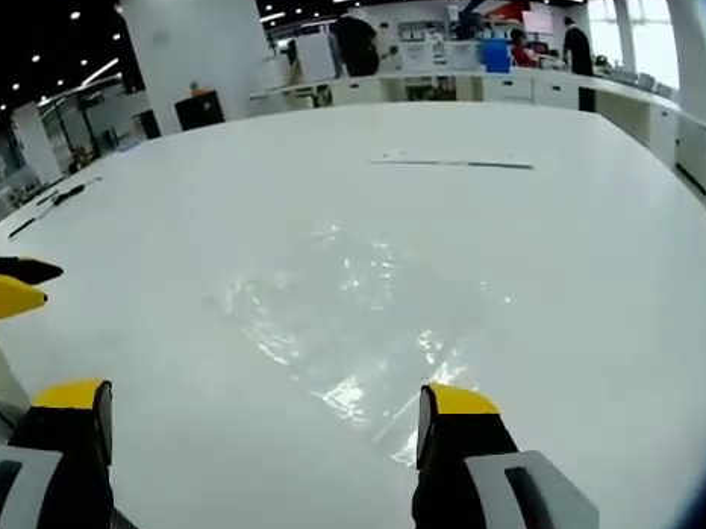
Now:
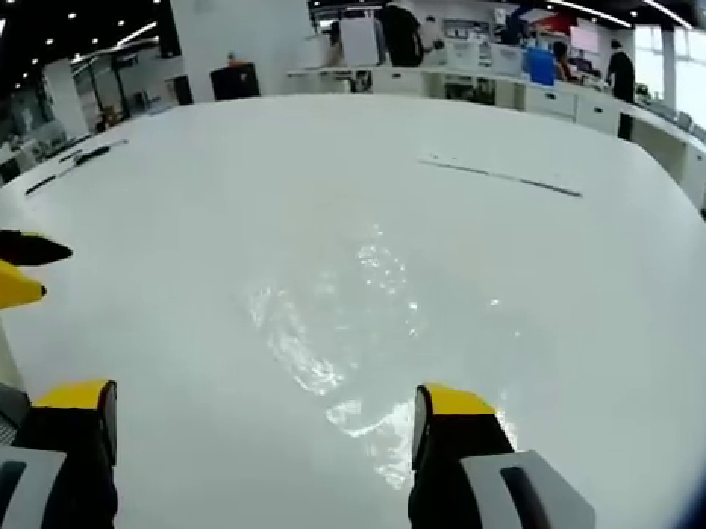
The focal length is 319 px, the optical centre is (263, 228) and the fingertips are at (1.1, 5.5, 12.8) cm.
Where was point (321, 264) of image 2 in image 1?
[291, 264]
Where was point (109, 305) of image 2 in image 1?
[102, 320]
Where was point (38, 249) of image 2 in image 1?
[34, 271]
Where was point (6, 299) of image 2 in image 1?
[14, 308]
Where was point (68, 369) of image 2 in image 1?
[70, 380]
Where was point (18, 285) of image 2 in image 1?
[24, 294]
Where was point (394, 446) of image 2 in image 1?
[384, 427]
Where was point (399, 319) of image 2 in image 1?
[367, 305]
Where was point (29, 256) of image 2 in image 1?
[27, 277]
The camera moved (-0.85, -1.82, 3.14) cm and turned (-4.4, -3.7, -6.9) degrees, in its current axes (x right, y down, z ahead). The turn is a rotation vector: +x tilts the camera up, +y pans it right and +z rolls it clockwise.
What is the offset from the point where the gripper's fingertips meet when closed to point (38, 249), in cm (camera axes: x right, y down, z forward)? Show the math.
In image 1: (34, 271)
Lens distortion: too large to triangulate
Estimated depth ≈ 22.5 cm
Right of the camera ≈ -19.4 cm
Down from the camera ≈ 1.8 cm
From the fingertips = (right, down, depth) - fingertips = (-19.4, 1.8, 22.5) - (1.1, 5.5, 12.8) = (-20.5, -3.7, 9.7) cm
Between the fingers? no
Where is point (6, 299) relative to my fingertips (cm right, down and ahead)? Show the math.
In image 1: (14, 308)
Lens distortion: too large to triangulate
Estimated depth ≈ 13.6 cm
Right of the camera ≈ -14.8 cm
Down from the camera ≈ 4.1 cm
From the fingertips = (right, down, depth) - fingertips = (-14.8, 4.1, 13.6) - (1.1, 5.5, 12.8) = (-15.9, -1.4, 0.8) cm
Between the fingers? no
